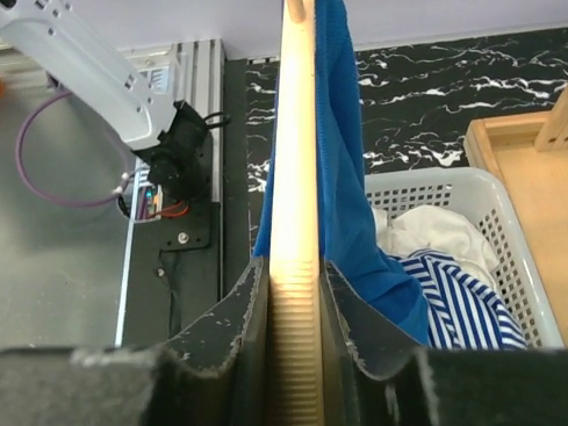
The distance between the lens and the point at column 435, row 174 is 51.1 centimeters.
In this photo, of the point at column 545, row 302 and the point at column 236, row 339, the more distant one is the point at column 545, row 302.
A string stretched from the point at column 208, row 291 to the point at column 236, row 339 would measure 51.5 centimeters.
The point at column 192, row 144 has a depth from the camera of 54.5 centimeters.
From where the picture was taken, the point at column 208, row 291 is about 58.4 centimeters away.
